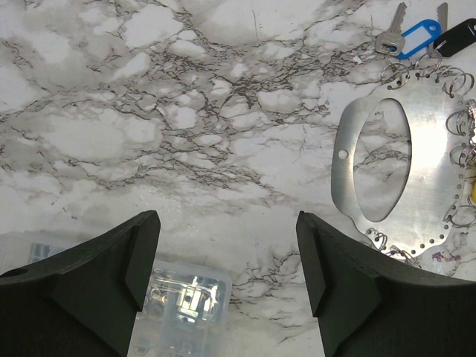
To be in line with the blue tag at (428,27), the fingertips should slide 183 mm to the right.
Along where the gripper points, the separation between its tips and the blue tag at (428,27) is 203 mm.
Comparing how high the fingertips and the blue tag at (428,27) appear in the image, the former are lower.
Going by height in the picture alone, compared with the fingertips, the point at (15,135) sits higher.
